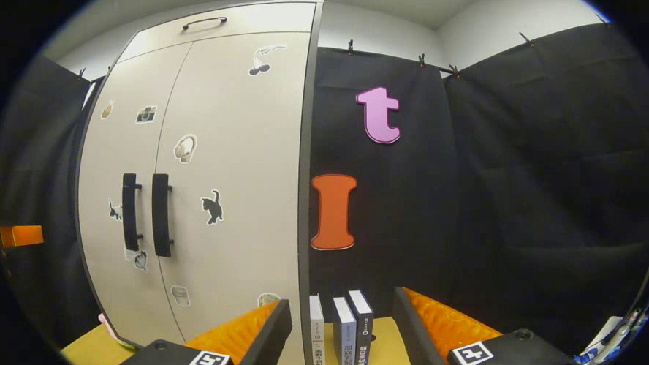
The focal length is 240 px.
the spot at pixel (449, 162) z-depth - 90 centimetres
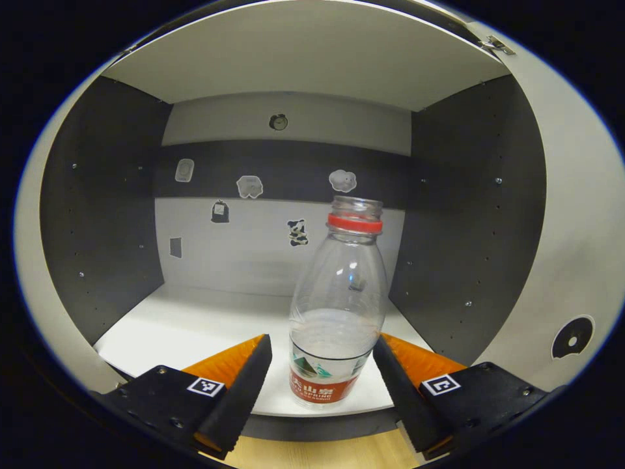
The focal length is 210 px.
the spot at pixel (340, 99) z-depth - 31 centimetres
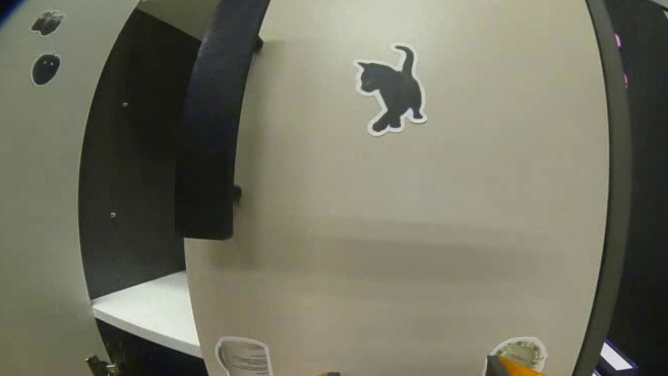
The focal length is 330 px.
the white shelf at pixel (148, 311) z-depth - 28 centimetres
